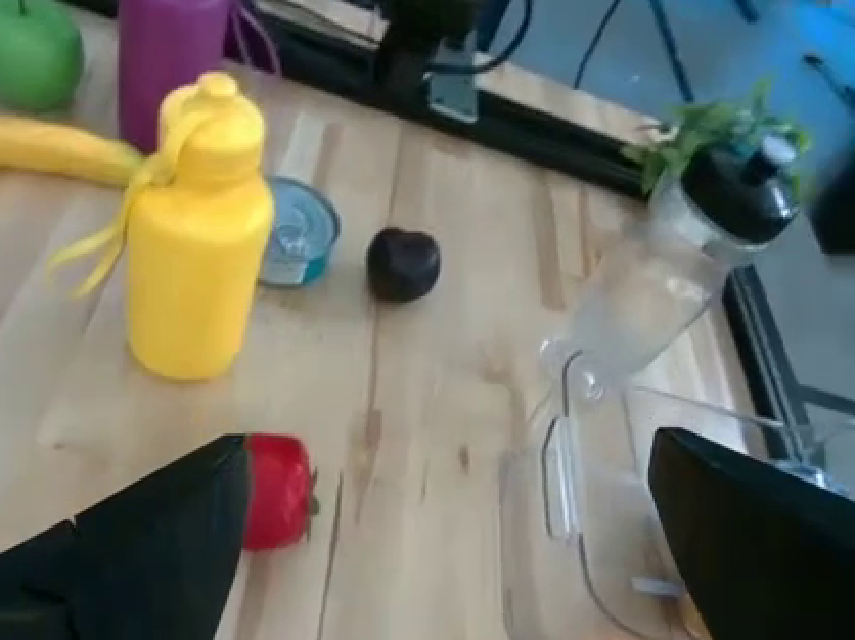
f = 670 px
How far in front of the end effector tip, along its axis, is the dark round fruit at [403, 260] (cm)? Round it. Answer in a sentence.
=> To be level with the dark round fruit at [403, 260], the gripper must still advance 38 cm.
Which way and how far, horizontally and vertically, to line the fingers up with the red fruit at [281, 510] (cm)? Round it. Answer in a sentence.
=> Lining up the fingers on the red fruit at [281, 510] means moving them 7 cm to the left and 14 cm down.
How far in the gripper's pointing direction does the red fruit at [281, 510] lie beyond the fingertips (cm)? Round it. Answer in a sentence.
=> The along-axis distance from the fingertips to the red fruit at [281, 510] works out to 19 cm.
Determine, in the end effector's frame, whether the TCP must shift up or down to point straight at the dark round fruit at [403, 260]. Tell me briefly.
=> It's down.
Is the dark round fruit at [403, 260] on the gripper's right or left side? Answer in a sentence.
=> To bring the tool in line with the dark round fruit at [403, 260], nudge it left.
